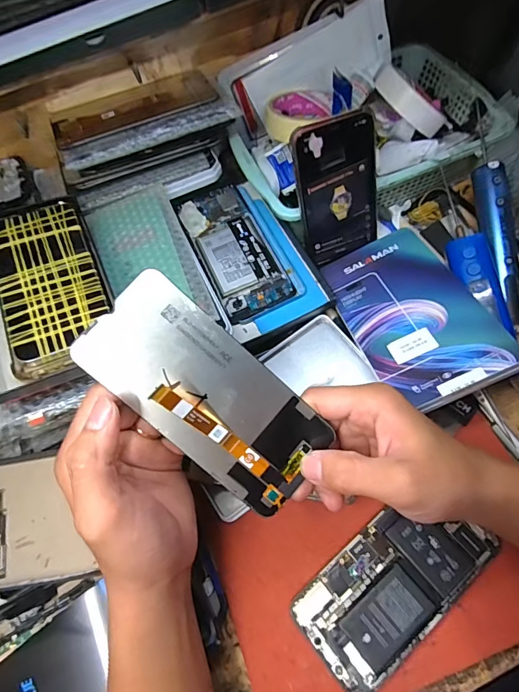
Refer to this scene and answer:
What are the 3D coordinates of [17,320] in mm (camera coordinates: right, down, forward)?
(-180, -19, 313)

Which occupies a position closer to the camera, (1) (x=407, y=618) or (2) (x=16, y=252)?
(1) (x=407, y=618)

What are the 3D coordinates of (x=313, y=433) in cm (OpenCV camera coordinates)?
(3.4, 5.6, 26.5)

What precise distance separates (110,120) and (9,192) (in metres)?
0.119

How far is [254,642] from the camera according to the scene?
1.005ft

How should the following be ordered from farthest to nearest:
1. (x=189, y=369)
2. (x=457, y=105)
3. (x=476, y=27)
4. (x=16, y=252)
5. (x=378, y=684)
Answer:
(x=476, y=27)
(x=457, y=105)
(x=16, y=252)
(x=378, y=684)
(x=189, y=369)

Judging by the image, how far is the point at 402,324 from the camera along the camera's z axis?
1.165 feet

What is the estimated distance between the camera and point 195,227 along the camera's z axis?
0.429m

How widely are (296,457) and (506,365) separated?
0.564 feet

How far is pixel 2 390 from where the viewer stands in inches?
11.65

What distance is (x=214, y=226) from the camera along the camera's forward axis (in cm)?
43.0

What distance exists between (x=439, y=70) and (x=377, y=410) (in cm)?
44.1

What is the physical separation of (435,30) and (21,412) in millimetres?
782

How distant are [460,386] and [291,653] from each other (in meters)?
0.229

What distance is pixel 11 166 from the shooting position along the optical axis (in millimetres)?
420

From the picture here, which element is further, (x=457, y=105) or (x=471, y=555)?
(x=457, y=105)

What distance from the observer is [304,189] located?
0.374m

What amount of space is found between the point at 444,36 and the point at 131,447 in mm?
768

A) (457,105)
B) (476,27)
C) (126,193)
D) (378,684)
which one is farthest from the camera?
(476,27)

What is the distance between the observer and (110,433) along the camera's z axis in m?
0.214

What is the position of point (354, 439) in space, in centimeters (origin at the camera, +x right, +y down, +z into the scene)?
(6.5, 6.4, 28.4)

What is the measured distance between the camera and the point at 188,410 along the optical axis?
23.4 centimetres
